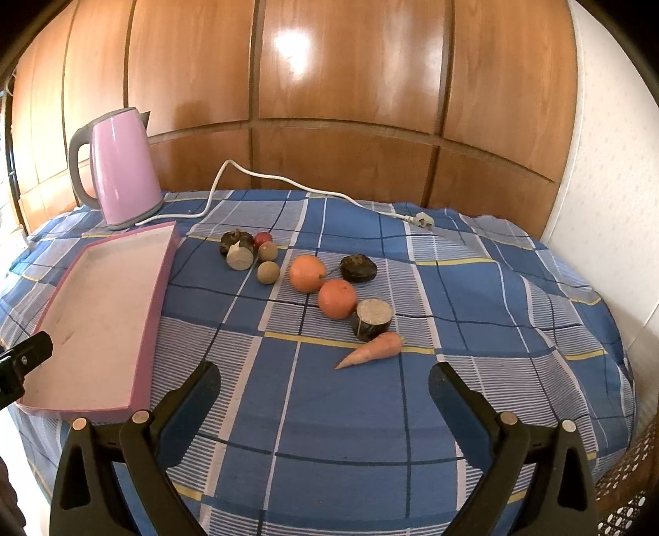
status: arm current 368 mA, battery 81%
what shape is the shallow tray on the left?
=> It's rectangular with a low raised rim.
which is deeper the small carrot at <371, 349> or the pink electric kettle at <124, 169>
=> The pink electric kettle.
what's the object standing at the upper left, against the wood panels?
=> a pink electric kettle
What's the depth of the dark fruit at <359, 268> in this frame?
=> About 29 cm.
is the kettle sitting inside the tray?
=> No, it's standing on the cloth behind the tray.
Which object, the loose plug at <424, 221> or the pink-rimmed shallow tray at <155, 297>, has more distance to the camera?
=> The loose plug.
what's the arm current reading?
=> 368 mA
